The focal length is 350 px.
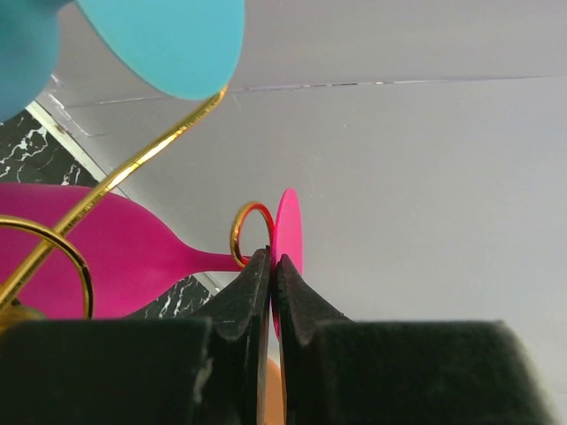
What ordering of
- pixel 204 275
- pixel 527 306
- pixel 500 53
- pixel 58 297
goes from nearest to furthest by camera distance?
pixel 58 297 < pixel 500 53 < pixel 527 306 < pixel 204 275

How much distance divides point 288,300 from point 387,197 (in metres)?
0.356

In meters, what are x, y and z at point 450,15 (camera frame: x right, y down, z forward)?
(0.124, -0.142, 0.244)

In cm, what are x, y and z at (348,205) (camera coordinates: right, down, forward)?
(9.3, -1.2, 45.2)

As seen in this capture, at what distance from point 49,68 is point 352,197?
0.350m

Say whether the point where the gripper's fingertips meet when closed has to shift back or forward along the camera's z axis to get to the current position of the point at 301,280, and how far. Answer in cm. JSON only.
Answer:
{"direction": "back", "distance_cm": 4.2}

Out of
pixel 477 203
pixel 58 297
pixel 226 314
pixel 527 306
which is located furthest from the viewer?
pixel 527 306

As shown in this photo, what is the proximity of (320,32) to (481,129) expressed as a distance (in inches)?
6.74

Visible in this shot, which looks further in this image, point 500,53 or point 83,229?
point 500,53

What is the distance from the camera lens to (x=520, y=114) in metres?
0.294

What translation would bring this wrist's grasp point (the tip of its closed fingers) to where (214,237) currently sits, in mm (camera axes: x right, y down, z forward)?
(-107, 21, 461)

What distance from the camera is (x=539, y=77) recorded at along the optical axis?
0.871 feet

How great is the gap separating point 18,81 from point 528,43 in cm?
31.4

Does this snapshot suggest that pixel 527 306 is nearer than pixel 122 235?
No

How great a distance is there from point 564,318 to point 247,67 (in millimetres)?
611

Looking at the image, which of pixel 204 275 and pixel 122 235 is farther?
pixel 204 275

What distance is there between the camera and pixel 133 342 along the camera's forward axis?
3.2cm

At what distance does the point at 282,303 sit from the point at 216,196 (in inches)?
16.73

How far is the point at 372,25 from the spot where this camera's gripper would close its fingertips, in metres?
0.212

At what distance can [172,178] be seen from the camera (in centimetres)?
48.9

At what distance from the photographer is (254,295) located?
0.094 metres

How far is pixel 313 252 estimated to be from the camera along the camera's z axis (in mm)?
580

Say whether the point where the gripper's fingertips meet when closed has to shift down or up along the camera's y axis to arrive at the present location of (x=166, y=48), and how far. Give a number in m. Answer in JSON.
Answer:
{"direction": "up", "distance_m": 0.061}

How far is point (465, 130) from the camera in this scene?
1.046 feet

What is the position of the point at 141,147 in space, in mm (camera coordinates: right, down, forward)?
(-175, -87, 446)

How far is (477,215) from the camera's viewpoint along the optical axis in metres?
0.406

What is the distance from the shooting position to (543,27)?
238 millimetres
